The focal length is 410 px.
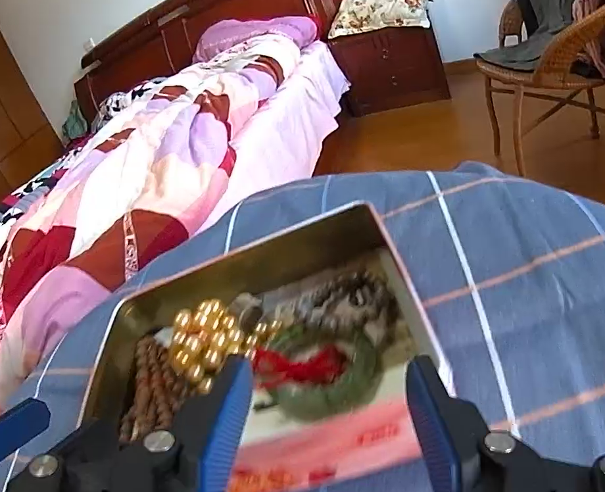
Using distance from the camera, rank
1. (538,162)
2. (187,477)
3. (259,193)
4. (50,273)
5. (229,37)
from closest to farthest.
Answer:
(187,477) < (259,193) < (50,273) < (538,162) < (229,37)

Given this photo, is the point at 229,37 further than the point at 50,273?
Yes

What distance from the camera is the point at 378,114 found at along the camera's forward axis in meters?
2.05

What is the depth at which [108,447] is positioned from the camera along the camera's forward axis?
0.427 feet

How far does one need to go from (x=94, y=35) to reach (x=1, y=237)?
2.15m

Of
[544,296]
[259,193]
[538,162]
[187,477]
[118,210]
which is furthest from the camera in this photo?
[538,162]

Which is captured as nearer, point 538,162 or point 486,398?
point 486,398

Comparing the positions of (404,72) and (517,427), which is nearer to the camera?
(517,427)

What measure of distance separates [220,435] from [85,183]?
932 millimetres

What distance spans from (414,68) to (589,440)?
2.02 m

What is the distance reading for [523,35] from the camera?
1.10m

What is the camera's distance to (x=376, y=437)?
0.14 metres

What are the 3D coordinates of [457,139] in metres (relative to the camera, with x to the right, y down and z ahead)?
(0.646, -0.456, 1.569)

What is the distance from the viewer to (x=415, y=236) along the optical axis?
0.27 meters

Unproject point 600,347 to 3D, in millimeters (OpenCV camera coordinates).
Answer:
(144, 48, 151)

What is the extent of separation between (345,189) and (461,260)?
0.447ft

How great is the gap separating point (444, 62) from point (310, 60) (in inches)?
36.61

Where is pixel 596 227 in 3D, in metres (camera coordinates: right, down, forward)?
(0.180, -0.013, 0.200)

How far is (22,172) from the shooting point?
8.963ft

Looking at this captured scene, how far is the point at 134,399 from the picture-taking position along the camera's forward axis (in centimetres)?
23.5

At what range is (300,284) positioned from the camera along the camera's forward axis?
28.4 centimetres

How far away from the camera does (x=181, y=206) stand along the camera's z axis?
744 millimetres

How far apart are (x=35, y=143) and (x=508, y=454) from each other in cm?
380.2
